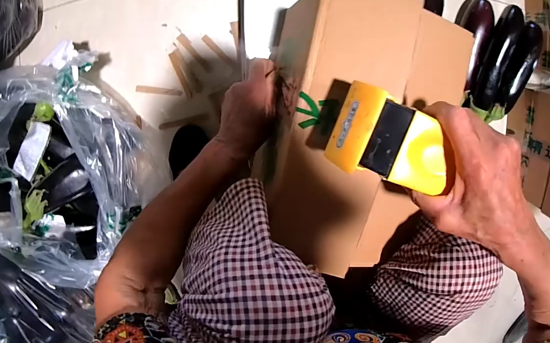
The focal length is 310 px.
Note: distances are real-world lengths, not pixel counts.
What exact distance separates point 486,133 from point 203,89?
18.53 inches

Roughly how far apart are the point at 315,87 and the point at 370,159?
0.082 metres

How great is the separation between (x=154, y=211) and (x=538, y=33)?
2.793 ft

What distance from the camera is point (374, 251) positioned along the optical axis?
33.9 cm

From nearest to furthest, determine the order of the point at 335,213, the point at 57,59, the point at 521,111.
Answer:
the point at 335,213, the point at 57,59, the point at 521,111

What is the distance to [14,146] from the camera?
1.461 ft

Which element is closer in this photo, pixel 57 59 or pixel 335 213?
pixel 335 213

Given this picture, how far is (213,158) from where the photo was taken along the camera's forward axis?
13.68 inches

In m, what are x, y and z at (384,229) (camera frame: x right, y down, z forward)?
(0.124, 0.067, 0.327)

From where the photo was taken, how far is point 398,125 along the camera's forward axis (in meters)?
0.214

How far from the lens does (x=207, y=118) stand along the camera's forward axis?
558mm

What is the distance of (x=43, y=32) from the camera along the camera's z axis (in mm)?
435

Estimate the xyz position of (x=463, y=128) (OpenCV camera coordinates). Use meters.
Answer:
(0.135, -0.029, 0.188)

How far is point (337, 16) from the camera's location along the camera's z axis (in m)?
0.235

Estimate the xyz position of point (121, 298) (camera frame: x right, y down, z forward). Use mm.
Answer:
(-150, 129, 257)

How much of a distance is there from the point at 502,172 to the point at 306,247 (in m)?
0.199

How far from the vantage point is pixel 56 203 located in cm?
43.6

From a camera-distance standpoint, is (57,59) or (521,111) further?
(521,111)

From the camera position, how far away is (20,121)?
16.05 inches

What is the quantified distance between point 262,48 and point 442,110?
1.036 feet

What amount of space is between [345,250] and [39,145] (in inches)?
21.34

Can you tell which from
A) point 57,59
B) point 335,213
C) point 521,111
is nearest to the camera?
point 335,213
